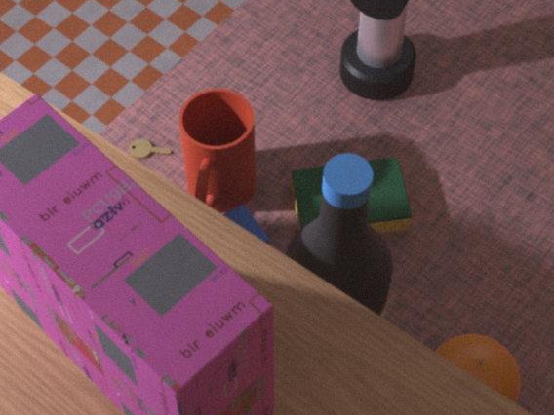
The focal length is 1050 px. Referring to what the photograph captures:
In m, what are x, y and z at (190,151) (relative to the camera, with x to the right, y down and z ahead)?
(-0.075, -0.049, 0.906)

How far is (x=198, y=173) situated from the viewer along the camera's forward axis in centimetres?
89.4

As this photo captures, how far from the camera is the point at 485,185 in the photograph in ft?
3.256

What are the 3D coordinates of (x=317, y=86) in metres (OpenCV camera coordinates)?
(0.041, -0.122, 1.054)

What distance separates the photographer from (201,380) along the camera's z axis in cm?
48.7

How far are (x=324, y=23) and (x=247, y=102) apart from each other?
0.223 m

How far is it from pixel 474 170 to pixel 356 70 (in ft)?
0.487

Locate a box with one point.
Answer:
[118,282]

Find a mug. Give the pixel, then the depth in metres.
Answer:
(223, 163), 0.906 metres

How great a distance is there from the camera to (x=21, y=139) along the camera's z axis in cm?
54.5

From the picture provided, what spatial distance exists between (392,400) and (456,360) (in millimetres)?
218

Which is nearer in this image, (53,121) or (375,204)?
(53,121)

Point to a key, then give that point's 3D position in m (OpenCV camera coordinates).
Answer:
(145, 149), at (-0.127, -0.056, 1.010)

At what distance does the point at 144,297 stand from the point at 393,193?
49.3 centimetres

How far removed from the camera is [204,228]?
686mm

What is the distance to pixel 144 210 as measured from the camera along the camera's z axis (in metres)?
0.523

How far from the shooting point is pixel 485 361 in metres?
0.825

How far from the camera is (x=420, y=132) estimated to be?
102.4 centimetres
